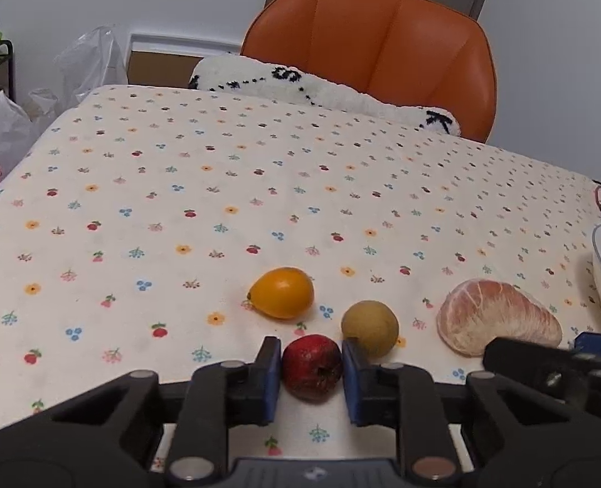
The camera sees the point at <561, 163> at a depth of 44 inches.
The segment joining the point at <501, 68> and the point at <3, 289> has a length of 66 inches.
The depth of the point at <3, 289> is 6 inches.
Of the point at <501, 68> and the point at <332, 111>, the one with the larger depth is the point at <501, 68>.
The distance from the point at <135, 196> to the point at <561, 163> is 51 inches.
A straight line from the point at <202, 364> to the point at <332, 111> would be 13 inches long.
